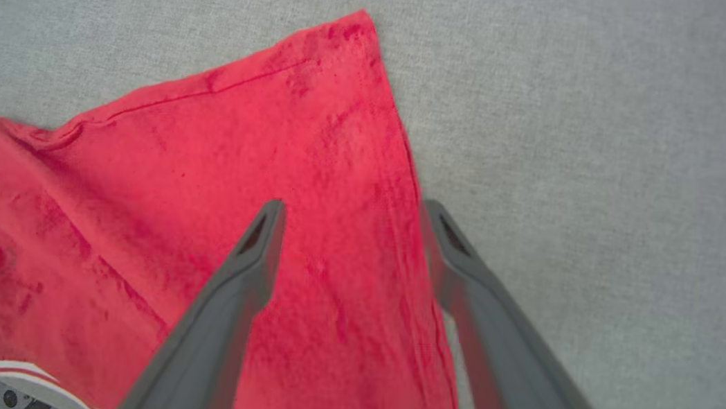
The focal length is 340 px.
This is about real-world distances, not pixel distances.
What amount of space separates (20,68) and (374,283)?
294 millimetres

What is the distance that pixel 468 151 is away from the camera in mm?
204

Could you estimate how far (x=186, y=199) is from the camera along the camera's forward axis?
8.19 inches

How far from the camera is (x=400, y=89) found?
0.206 metres

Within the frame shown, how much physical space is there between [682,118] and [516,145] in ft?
0.340

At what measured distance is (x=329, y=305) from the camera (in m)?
0.200

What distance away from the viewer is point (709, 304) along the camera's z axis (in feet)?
0.657

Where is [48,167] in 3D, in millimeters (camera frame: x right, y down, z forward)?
(-206, -24, 205)

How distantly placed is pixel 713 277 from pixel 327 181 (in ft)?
0.771

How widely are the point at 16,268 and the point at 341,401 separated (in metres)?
0.239

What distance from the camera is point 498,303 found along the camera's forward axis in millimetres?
73

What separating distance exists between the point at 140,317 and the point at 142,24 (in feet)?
0.636

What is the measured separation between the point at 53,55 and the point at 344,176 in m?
0.228

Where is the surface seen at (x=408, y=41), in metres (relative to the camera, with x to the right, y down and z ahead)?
(0.029, -0.102, 0.208)

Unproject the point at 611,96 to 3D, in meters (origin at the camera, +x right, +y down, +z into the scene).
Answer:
(0.150, -0.065, 0.204)

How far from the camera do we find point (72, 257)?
0.666 ft

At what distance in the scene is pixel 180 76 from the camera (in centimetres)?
21.3

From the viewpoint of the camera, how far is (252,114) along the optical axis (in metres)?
0.207
